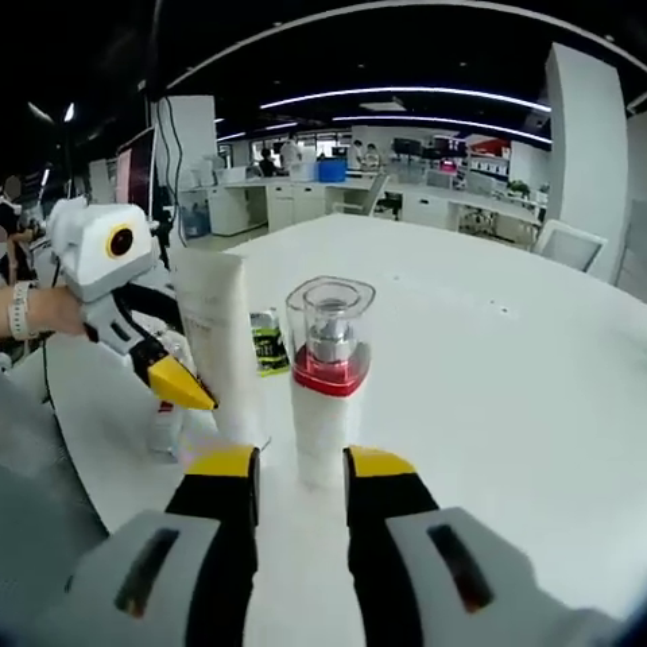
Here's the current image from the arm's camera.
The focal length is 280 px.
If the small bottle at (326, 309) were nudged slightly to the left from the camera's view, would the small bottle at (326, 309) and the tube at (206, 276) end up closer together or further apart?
closer together
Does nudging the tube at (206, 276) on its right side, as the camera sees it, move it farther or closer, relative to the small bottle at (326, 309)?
farther
